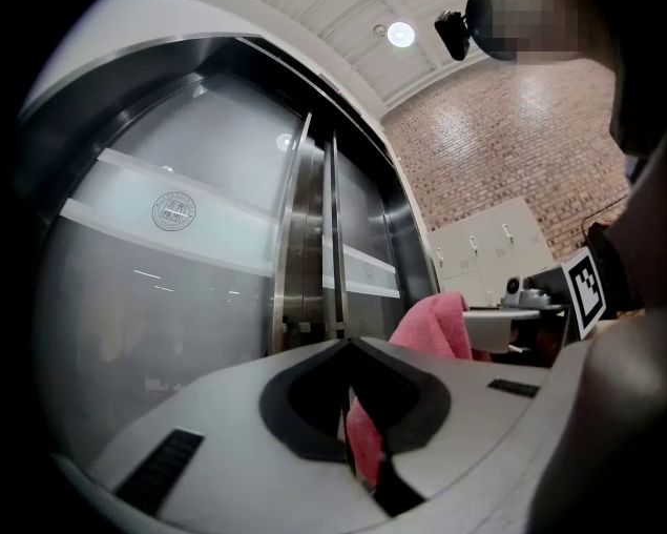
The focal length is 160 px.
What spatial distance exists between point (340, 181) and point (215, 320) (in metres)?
1.042

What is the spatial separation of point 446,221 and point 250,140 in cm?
182.0

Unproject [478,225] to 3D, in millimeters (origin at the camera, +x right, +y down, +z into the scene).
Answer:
(1130, -323, 942)

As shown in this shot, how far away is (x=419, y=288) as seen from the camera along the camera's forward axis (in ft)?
3.523

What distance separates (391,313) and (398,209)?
911 mm

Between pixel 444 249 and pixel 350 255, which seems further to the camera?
pixel 444 249

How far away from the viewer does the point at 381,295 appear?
933 mm

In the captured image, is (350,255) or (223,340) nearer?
(223,340)

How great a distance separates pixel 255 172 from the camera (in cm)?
54.8

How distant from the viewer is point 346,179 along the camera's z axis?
1.070 metres

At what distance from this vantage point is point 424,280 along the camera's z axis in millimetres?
1059

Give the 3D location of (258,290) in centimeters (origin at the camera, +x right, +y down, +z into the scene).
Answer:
(-22.3, 7.1, 45.1)

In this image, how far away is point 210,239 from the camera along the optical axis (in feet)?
1.283

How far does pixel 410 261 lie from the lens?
3.803 ft

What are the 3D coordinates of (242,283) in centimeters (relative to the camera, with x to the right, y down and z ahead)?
(-26.3, 4.7, 42.5)

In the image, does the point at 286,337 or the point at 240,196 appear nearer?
the point at 286,337

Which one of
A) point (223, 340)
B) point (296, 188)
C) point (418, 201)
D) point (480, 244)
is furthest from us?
point (418, 201)

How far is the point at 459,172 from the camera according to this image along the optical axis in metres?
1.370

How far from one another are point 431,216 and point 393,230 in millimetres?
701

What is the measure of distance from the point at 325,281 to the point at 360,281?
0.278m

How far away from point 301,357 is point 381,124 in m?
3.877

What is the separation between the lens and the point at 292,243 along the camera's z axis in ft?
1.879

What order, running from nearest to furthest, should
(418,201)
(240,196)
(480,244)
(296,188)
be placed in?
(240,196), (296,188), (480,244), (418,201)
